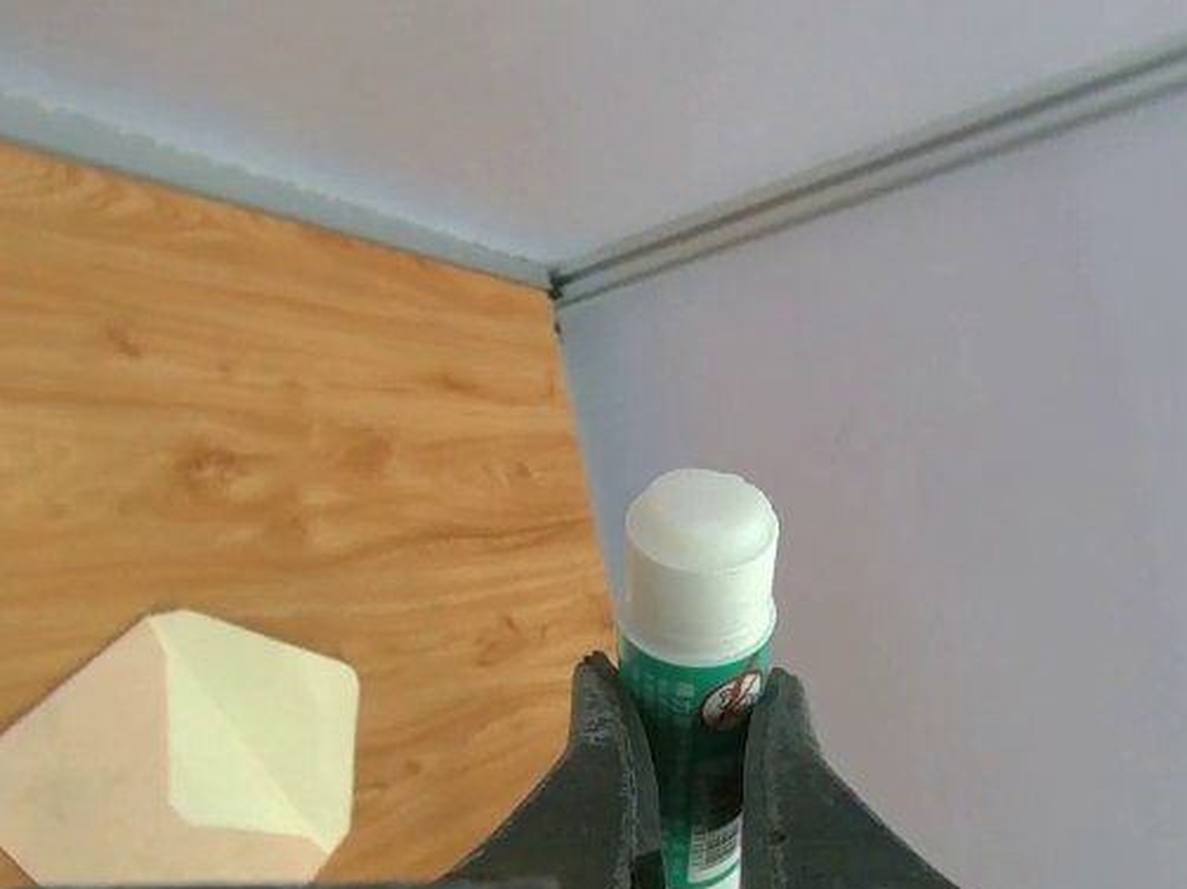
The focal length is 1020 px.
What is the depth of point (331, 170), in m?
0.629
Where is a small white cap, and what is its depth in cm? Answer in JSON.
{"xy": [702, 529], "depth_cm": 11.3}
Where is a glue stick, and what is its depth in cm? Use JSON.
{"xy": [694, 616], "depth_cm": 11.4}
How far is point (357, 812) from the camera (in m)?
0.571
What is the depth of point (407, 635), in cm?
63.1
